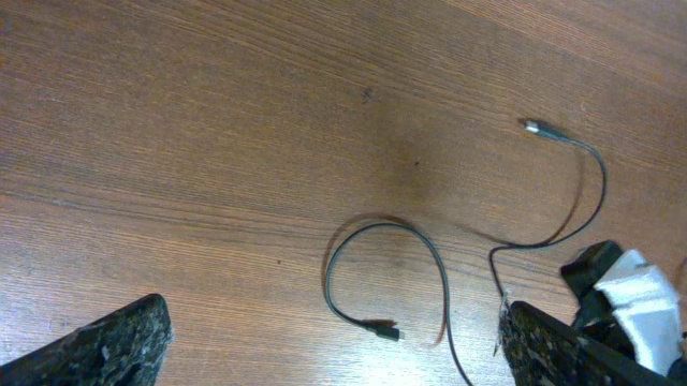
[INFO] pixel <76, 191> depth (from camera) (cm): 28.2
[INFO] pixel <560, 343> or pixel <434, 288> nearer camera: pixel <560, 343>
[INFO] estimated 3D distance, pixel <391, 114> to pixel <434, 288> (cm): 19.1
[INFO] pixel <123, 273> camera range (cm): 29.6
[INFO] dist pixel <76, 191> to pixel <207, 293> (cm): 13.6
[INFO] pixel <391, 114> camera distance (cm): 34.7
